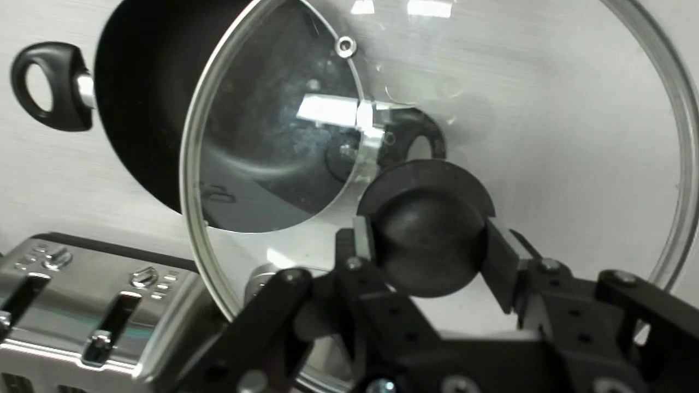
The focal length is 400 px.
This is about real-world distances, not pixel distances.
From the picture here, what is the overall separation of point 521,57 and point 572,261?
265 millimetres

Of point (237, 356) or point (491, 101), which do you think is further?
point (491, 101)

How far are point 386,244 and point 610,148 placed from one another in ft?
1.284

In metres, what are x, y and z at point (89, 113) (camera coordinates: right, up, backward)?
(-0.245, 0.080, -0.375)

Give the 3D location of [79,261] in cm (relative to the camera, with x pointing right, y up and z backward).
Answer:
(-35.7, -8.3, -52.6)

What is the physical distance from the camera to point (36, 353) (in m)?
0.424

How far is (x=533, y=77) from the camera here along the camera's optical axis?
409mm

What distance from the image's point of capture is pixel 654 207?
0.460m

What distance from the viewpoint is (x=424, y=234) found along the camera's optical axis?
0.515ft

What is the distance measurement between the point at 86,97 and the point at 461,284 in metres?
0.370

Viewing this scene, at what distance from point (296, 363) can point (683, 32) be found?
0.461 m

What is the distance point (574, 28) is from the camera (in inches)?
15.03

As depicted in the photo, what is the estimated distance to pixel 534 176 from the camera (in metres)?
0.462

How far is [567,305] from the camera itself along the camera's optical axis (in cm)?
10.0

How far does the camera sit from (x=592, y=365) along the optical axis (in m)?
0.078

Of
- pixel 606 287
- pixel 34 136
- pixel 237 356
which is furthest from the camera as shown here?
pixel 34 136

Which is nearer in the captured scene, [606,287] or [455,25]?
[606,287]

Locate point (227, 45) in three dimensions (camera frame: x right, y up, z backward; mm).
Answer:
(-60, 75, -195)

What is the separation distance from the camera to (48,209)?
1.864 feet

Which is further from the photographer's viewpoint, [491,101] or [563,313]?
[491,101]

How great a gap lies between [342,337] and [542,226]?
435mm

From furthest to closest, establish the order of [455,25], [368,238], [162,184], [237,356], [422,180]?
[162,184], [455,25], [422,180], [368,238], [237,356]

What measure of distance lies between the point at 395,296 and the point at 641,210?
485mm
